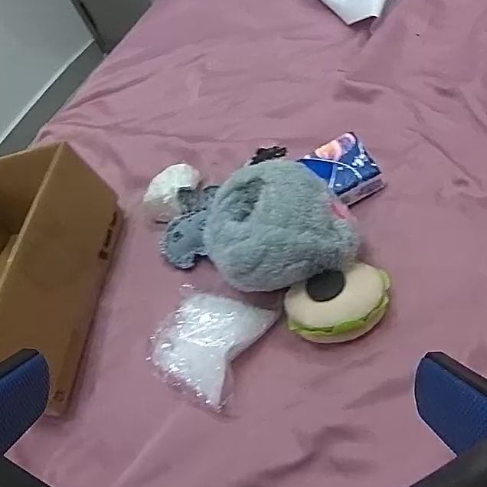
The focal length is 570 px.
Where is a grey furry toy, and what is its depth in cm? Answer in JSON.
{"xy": [276, 228], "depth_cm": 32.6}
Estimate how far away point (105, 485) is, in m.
0.341
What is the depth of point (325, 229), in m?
0.322
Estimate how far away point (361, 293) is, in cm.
32.2
